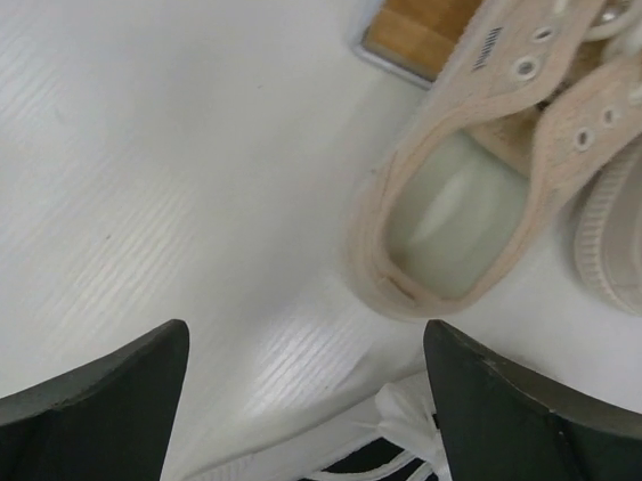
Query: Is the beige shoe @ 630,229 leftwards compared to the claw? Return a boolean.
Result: False
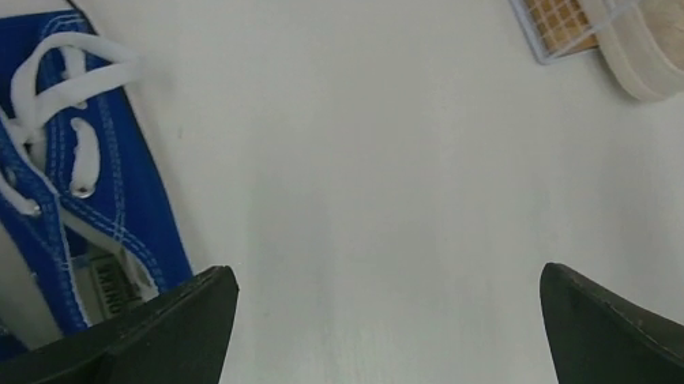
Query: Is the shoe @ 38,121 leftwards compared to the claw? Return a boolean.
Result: True
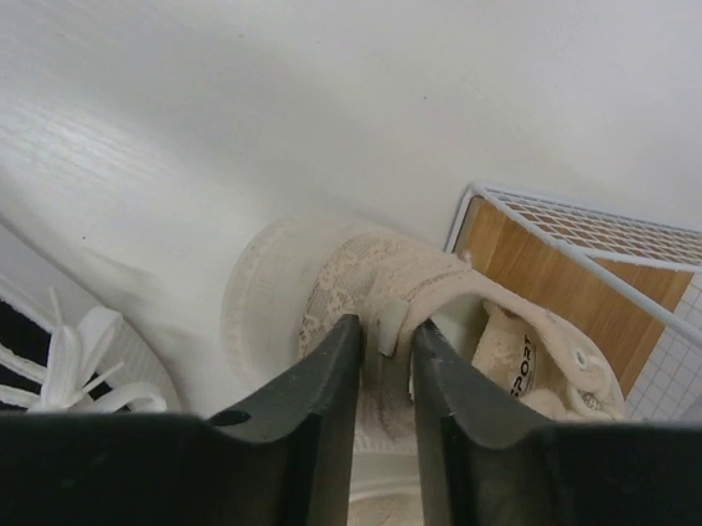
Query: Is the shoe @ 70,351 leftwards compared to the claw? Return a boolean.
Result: True
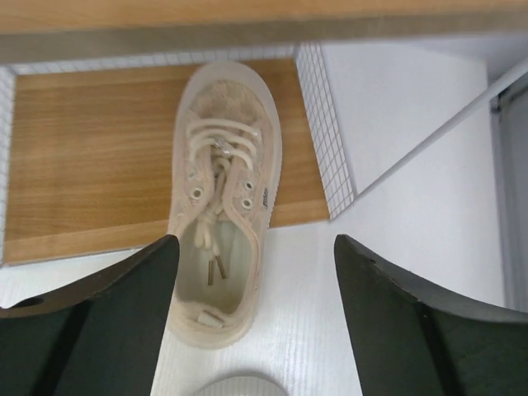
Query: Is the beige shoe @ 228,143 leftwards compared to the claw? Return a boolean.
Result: True
